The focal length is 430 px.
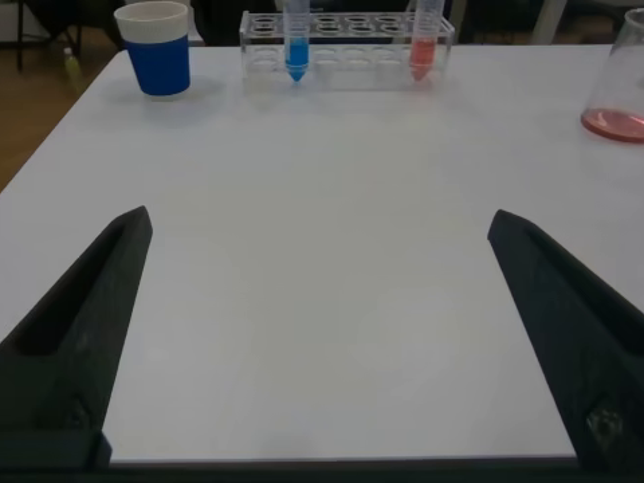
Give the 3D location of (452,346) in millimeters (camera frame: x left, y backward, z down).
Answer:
(-77, -265, 63)

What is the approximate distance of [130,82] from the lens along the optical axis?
521 millimetres

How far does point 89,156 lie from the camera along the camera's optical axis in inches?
15.64

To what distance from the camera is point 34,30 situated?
2.573 meters

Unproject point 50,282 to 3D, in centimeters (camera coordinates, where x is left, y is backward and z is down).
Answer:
(18.6, -28.2, 2.8)

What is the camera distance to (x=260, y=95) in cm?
50.4

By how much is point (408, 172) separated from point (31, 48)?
312.4 cm

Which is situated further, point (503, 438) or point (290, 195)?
point (290, 195)

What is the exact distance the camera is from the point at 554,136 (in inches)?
18.17

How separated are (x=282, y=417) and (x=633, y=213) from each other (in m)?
0.330

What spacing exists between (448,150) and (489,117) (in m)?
0.095

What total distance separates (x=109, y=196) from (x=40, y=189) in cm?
6.5

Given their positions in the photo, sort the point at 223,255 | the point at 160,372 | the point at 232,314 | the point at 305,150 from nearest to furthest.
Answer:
the point at 160,372 → the point at 232,314 → the point at 223,255 → the point at 305,150

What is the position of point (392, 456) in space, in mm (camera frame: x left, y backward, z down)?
(-34, -214, 105)

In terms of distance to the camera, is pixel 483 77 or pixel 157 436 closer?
pixel 157 436

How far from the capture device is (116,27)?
2305 mm

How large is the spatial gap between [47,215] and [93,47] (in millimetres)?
2900

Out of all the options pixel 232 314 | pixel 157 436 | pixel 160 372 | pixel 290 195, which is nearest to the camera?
pixel 157 436

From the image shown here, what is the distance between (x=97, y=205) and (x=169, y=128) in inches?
5.34

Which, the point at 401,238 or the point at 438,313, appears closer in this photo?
the point at 438,313

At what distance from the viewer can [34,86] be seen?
2180mm

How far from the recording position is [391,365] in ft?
0.828

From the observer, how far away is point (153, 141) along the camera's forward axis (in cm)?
42.1
